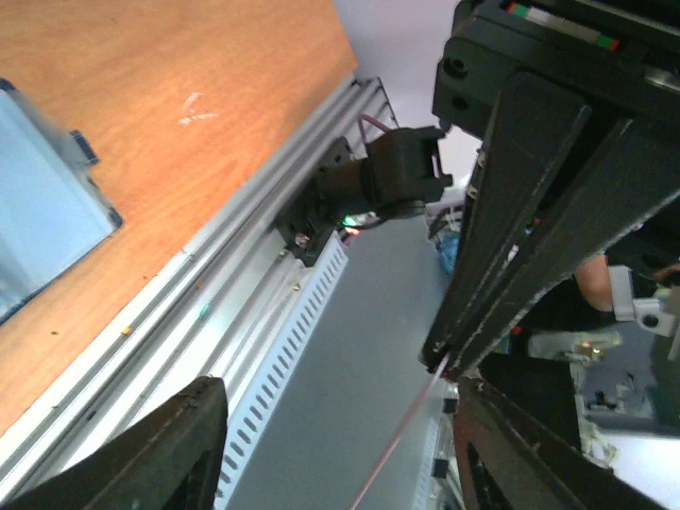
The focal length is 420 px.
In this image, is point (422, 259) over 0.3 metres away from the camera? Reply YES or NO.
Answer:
YES
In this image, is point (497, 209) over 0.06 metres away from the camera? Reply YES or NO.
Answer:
YES
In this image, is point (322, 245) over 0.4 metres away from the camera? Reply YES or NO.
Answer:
YES
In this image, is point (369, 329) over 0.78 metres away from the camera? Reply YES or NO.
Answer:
NO
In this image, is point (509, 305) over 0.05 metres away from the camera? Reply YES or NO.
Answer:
YES
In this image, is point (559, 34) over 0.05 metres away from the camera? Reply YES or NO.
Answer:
YES
